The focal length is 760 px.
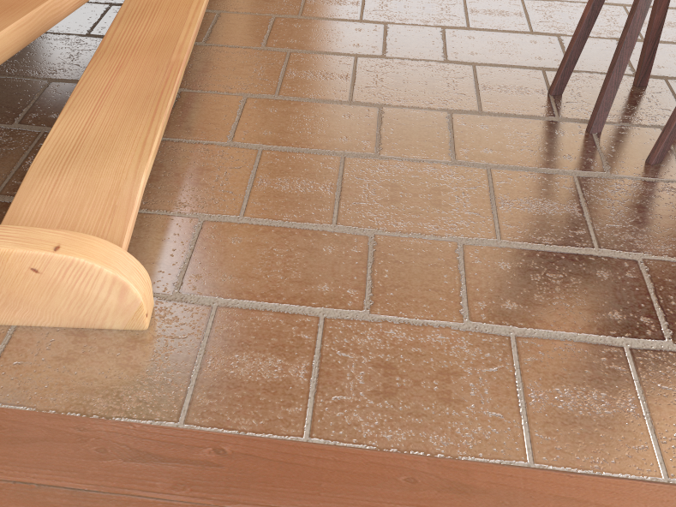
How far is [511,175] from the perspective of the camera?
8.84 ft

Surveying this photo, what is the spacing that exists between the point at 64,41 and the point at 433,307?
2211 mm

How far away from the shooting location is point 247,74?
3.19 m

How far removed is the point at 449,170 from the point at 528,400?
1.01m

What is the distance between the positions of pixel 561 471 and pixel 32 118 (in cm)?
221

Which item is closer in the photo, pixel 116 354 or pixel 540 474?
pixel 540 474

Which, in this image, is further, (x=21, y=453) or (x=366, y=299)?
(x=366, y=299)

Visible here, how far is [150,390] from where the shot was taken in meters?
1.88

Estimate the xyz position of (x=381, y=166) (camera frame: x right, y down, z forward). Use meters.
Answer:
(0.15, -0.31, 2.70)

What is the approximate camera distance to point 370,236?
2.39 metres

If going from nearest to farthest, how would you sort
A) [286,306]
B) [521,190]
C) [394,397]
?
[394,397] → [286,306] → [521,190]

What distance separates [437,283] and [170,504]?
994 mm

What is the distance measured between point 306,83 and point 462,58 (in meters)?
0.75

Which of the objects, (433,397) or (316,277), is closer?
(433,397)

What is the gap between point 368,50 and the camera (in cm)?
342

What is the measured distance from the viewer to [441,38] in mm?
3548

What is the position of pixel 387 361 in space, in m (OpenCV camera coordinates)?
(0.13, 0.28, 2.00)

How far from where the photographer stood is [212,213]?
7.99ft

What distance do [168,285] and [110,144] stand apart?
1.74 ft

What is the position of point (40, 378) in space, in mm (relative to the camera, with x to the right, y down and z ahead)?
(-746, 313, 1883)

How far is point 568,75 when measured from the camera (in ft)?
10.2

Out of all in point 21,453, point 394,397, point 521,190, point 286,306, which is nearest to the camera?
point 21,453

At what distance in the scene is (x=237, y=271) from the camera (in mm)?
2230
